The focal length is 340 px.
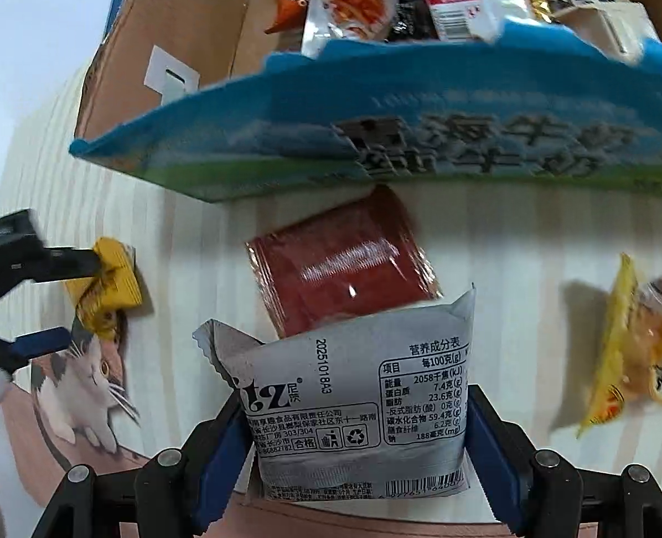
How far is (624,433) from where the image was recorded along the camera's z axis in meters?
0.146

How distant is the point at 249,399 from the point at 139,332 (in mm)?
219

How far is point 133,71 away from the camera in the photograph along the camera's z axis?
0.498 ft

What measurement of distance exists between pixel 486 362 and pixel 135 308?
0.907 ft

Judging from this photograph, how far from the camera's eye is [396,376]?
0.293 feet

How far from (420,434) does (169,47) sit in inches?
9.97

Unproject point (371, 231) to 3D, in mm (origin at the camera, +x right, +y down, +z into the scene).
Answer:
(24, -23, 203)

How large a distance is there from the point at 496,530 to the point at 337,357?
20.6cm

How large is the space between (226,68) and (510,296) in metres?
0.265

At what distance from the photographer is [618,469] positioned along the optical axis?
14.3 cm

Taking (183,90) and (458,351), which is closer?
(458,351)

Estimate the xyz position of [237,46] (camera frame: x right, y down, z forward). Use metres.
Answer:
(-0.082, -0.190, 0.239)

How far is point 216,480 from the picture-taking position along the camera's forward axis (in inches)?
2.82

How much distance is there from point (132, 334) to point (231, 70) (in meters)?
0.237

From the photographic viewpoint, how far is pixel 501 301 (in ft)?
0.600

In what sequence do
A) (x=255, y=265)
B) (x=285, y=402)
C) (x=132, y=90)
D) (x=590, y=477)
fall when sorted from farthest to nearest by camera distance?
(x=255, y=265)
(x=132, y=90)
(x=285, y=402)
(x=590, y=477)

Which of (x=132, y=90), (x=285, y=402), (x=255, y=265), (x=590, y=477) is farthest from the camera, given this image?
(x=255, y=265)

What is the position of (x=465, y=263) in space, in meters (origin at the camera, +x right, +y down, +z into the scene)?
(0.079, -0.004, 0.191)

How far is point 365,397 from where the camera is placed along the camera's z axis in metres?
0.091

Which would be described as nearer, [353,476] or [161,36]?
[353,476]

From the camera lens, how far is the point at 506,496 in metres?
0.059

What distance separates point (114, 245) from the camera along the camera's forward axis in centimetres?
23.0

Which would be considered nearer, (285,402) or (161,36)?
(285,402)
